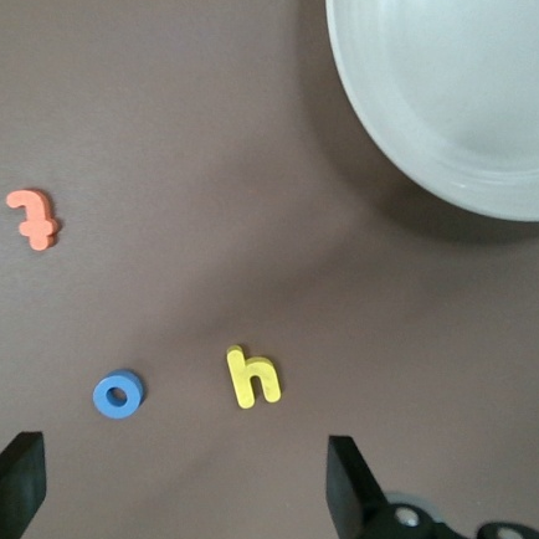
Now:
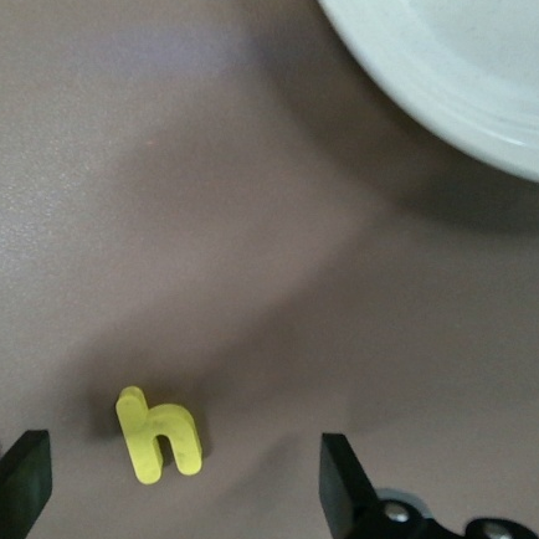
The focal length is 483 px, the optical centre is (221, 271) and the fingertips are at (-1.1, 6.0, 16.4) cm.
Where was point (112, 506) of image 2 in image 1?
[221, 423]
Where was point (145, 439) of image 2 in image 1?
[245, 378]
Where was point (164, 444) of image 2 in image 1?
[257, 382]
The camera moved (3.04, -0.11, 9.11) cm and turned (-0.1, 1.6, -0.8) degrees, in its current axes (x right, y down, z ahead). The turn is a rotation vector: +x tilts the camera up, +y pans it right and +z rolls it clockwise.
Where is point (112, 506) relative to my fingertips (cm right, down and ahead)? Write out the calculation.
Same point in image 1: (221, 423)
Lens distortion: small
Corrected for the turn = (221, 423) rotated by (0.1, -1.6, 0.8) degrees = (205, 422)
Parallax in x = 205 - 112 = 93 px
Pixels from centre = 205 - 221 = -16 px
Depth = (focal length * move right - pixels from centre * move ahead) / parallax = (483 * 3.04 - (-16) * 9.11) / 93 = (1468.32 - (-145.76)) / 93 = 1614.08 / 93 = 17.4 cm
Right of the camera = (x - centre x) * depth / focal length = (112 - 221) * 17.4 / 483 = -3.9 cm
Down from the camera = (y - centre y) * depth / focal length = (506 - 271) * 17.4 / 483 = 8.5 cm
From the fingertips = (right, down, depth) - fingertips = (-3.9, 8.5, 17.4) - (-1.1, 6.0, 16.4) = (-2.8, 2.5, 1.0) cm
Between the fingers? no
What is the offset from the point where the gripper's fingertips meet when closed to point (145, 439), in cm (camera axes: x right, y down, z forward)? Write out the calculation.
Same point in image 1: (245, 378)
Lens distortion: small
Corrected for the turn = (245, 378) rotated by (0.1, -1.6, 0.8) degrees = (230, 377)
Parallax in x = 230 - 145 = 85 px
Pixels from centre = 230 - 221 = 9 px
Depth = (focal length * move right - pixels from centre * move ahead) / parallax = (483 * 3.04 - 9 * 9.11) / 85 = (1468.32 - 81.99) / 85 = 1386.33 / 85 = 16.3 cm
Right of the camera = (x - centre x) * depth / focal length = (145 - 221) * 16.3 / 483 = -2.6 cm
Down from the camera = (y - centre y) * depth / focal length = (439 - 271) * 16.3 / 483 = 5.7 cm
From the fingertips = (right, down, depth) - fingertips = (-2.6, 5.7, 16.3) - (-1.1, 6.0, 16.4) = (-1.5, -0.3, -0.1) cm
Between the fingers? yes
